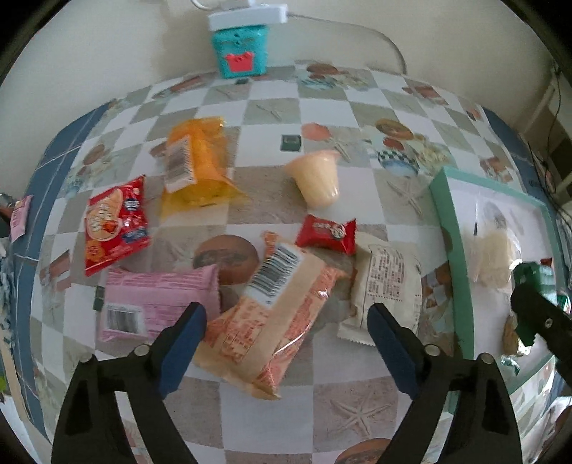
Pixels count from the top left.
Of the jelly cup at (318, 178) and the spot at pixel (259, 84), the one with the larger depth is the spot at pixel (259, 84).
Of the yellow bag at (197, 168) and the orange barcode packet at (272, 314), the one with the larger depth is the yellow bag.
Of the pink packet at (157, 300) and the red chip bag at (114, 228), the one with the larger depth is the red chip bag.
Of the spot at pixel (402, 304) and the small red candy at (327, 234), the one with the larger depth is the small red candy at (327, 234).
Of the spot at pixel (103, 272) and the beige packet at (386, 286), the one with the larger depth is the spot at pixel (103, 272).
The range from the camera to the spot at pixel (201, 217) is 6.9 in.
